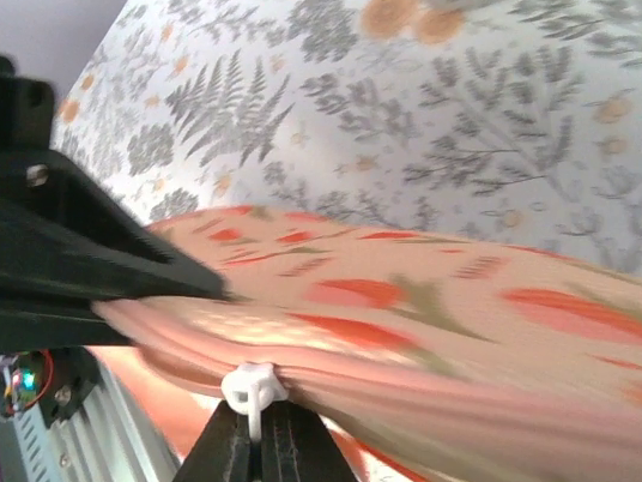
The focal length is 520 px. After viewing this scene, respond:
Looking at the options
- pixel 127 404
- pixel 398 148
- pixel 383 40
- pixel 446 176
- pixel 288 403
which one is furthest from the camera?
pixel 127 404

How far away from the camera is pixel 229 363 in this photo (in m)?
0.09

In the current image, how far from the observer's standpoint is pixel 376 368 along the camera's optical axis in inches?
3.31

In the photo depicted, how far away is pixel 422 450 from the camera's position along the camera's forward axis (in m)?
0.08

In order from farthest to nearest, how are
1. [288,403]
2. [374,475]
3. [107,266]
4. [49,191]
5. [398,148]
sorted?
[398,148] → [374,475] → [49,191] → [107,266] → [288,403]

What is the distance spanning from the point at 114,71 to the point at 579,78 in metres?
0.45

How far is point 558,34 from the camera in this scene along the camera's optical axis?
0.946 ft

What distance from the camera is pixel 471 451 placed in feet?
0.25

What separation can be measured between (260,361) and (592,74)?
25.7cm

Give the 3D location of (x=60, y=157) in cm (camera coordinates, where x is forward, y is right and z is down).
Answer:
(14.5, -7.8, -2.5)

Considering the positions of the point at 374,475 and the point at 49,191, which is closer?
the point at 49,191

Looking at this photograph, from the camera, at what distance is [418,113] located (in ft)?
1.05

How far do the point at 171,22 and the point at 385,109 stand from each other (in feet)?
0.94

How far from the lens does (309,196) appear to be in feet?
1.13

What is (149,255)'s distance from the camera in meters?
0.13

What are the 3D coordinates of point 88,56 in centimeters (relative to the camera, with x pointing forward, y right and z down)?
(62.8, -29.9, -23.7)

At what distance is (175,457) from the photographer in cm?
34.0

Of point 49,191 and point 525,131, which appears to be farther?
point 525,131

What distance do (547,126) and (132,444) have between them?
339 mm

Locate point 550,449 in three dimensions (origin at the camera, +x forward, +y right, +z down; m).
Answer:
(0.076, 0.032, 0.029)

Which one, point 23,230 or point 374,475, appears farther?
point 374,475

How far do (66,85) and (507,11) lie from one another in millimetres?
546

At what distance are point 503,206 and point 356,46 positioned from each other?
0.16 meters
